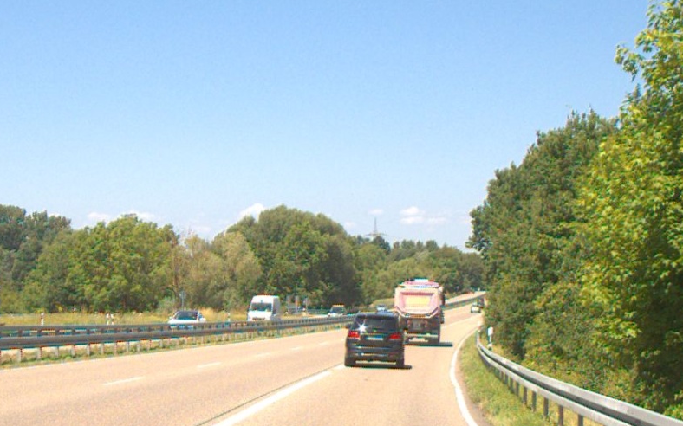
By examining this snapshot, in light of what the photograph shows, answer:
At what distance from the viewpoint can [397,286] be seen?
78.7 m

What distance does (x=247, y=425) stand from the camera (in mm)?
18710

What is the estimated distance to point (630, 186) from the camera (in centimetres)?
1958

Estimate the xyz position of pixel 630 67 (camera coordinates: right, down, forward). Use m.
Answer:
(3.94, -1.90, 19.75)

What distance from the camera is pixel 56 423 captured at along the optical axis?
17.8 meters

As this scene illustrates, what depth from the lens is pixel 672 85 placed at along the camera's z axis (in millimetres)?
19221

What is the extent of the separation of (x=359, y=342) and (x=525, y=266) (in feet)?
47.6

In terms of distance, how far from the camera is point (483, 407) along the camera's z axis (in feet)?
81.5

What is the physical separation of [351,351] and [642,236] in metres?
25.7

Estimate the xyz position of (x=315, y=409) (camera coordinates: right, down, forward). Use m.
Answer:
(-0.41, 3.01, 22.49)

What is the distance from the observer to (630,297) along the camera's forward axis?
19.6 m

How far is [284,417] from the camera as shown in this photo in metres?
20.7

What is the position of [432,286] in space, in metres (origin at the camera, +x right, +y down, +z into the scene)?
(5.06, 3.91, 78.46)

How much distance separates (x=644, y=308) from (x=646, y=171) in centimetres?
196

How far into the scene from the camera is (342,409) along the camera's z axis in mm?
22998
